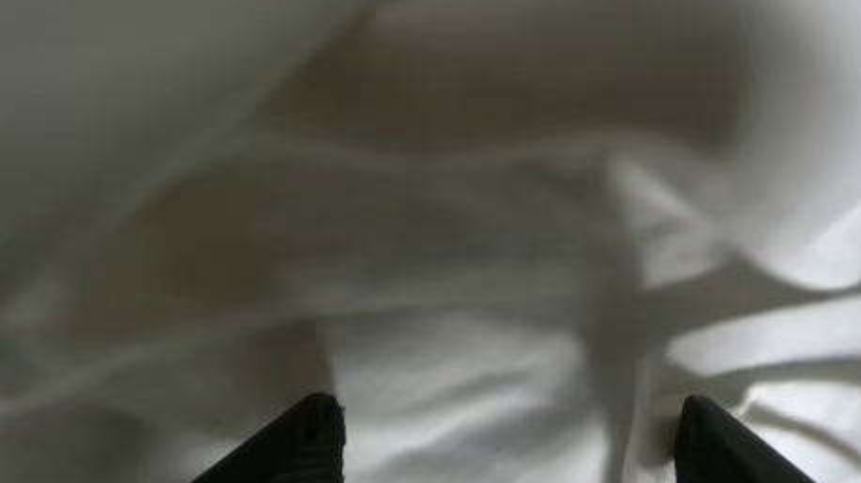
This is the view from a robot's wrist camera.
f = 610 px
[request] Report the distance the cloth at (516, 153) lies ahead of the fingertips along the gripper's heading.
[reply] Approx. 19mm.
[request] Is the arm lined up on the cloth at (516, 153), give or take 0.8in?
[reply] no
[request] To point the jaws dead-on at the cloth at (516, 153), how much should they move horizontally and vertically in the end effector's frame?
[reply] Right: 3mm; up: 38mm.
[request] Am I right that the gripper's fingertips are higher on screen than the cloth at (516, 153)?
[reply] No.
